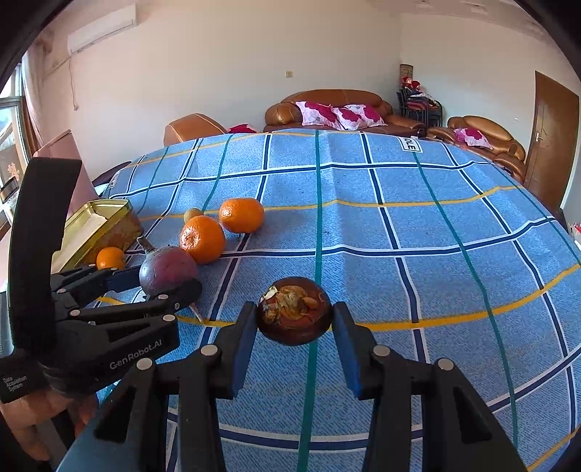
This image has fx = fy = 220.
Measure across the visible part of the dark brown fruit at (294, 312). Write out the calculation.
Real span ≈ 3.7 cm
Edge pixels: (294, 276), (294, 346)
Span in pixels = 346 − 276 = 70 px
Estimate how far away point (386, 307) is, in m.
0.151
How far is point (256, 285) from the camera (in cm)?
18.1
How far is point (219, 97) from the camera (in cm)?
193.1
